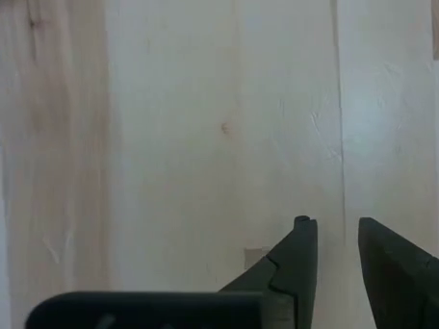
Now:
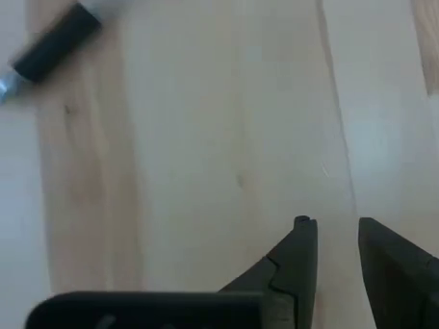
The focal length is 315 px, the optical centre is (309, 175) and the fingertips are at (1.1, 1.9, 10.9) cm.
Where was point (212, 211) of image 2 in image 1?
[191, 162]
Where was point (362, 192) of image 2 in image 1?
[352, 162]
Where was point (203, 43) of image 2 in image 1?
out of view
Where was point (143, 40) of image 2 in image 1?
out of view
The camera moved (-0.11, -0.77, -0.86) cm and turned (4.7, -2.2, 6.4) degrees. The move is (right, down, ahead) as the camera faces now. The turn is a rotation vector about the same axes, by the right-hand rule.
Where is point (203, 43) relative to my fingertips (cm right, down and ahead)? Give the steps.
Match in image 1: out of view, so can't triangulate
Depth ~ 14.3 cm
Right of the camera = (x - centre x) * depth / focal length = (203 - 309) * 14.3 / 315 = -4.8 cm
Down from the camera = (y - centre y) * depth / focal length = (43 - 175) * 14.3 / 315 = -6.0 cm
Offset = (right, down, depth) - fingertips = (-4.8, -6.0, 14.3) - (1.1, 1.9, 10.9) = (-5.9, -7.9, 3.4) cm
Between the fingers? no
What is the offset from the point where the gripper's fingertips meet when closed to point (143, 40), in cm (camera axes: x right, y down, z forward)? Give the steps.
Match in image 1: out of view, so can't triangulate
Depth ~ 14.1 cm
Right of the camera ~ -7.6 cm
Down from the camera ~ -6.1 cm
Offset = (right, down, depth) - fingertips = (-7.6, -6.1, 14.1) - (1.1, 1.9, 10.9) = (-8.7, -8.0, 3.2) cm
Between the fingers? no
